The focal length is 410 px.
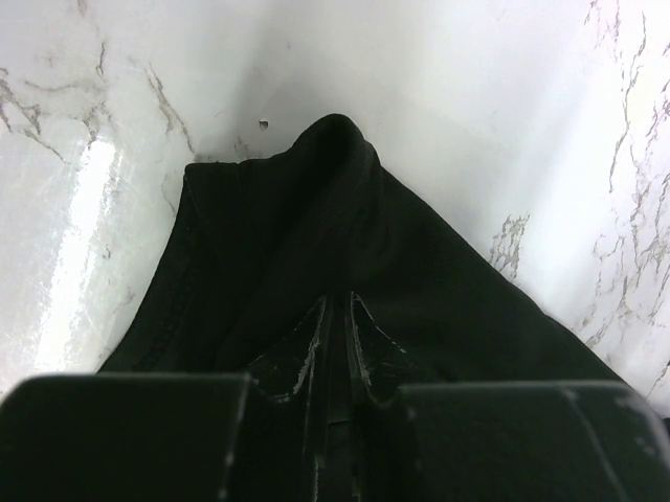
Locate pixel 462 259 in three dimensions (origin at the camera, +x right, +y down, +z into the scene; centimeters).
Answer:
(4.8, 0.3, 16.3)

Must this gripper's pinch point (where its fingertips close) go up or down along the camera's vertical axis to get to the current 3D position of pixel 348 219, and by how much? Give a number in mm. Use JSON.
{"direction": "up", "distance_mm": 30}

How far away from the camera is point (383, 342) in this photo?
0.10 meters

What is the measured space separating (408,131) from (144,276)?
10.1cm

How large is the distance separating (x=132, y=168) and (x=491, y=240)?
0.13 metres

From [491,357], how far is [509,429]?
0.17 metres

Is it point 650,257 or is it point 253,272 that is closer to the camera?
point 253,272

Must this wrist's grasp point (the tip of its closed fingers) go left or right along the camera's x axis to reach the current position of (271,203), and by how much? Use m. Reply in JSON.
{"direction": "left", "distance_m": 0.021}

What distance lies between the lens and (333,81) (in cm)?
13.0

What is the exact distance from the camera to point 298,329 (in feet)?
0.35

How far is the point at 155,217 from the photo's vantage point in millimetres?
126

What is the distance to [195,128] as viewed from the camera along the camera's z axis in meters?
0.12

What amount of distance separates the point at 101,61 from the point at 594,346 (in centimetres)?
24.4

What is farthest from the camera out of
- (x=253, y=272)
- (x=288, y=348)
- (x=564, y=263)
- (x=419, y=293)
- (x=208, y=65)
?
(x=564, y=263)

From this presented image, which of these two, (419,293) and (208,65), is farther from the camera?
(419,293)

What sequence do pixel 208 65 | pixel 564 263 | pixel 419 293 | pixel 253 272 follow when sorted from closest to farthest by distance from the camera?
pixel 208 65 < pixel 253 272 < pixel 419 293 < pixel 564 263

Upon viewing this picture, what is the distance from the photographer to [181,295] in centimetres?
13.4

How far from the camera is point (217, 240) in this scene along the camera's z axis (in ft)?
0.43

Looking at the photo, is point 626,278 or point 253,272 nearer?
point 253,272

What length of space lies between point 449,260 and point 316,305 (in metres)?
0.06

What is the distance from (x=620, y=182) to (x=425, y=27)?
117 mm

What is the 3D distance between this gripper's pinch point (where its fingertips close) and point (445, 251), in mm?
47

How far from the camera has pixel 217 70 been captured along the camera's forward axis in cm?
11.9

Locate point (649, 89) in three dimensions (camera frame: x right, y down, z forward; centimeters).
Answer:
(13.0, -6.9, 17.1)

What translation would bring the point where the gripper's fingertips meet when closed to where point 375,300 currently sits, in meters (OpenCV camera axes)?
(0.015, 0.000, 0.007)

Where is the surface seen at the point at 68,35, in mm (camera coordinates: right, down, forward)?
(-71, -57, 105)

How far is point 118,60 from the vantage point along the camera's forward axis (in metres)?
0.11
